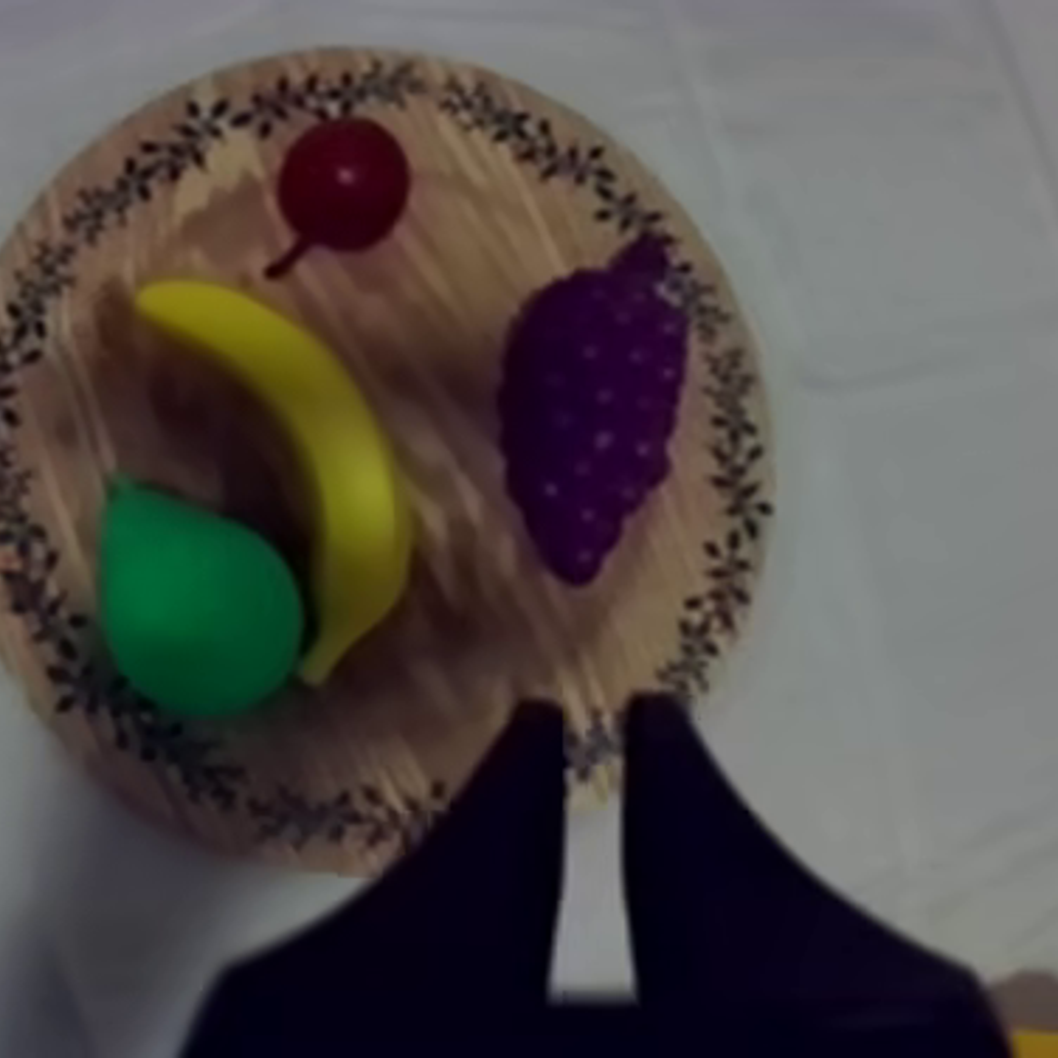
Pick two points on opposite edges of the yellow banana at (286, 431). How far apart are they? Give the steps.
Real span: about 12.4 cm
Edges: (223, 288), (373, 625)
Apparent span = sqrt((373 - 223)^2 + (625 - 288)^2) = 369 px
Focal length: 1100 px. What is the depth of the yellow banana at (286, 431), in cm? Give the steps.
Distance from the camera = focal length * real span / apparent span = 1100 * 12.4 / 369 = 37.0 cm
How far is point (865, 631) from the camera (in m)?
0.458
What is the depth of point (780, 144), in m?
0.461
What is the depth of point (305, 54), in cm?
37.6
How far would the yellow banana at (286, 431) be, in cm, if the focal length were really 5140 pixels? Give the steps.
Distance from the camera = focal length * real span / apparent span = 5140 * 12.4 / 369 = 172.7 cm
